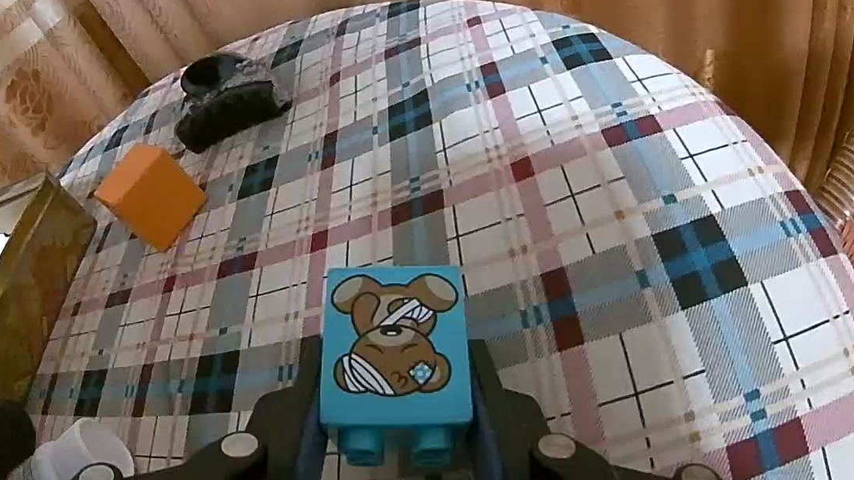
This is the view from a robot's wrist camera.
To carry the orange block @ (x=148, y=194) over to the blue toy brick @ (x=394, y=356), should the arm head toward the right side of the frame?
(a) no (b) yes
b
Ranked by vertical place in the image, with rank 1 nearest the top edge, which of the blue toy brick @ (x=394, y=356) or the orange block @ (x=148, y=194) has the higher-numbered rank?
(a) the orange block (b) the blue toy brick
b
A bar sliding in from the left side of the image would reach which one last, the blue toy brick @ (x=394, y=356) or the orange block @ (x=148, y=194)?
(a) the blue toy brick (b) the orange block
a
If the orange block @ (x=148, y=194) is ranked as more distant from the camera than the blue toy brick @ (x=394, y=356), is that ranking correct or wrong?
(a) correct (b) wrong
a
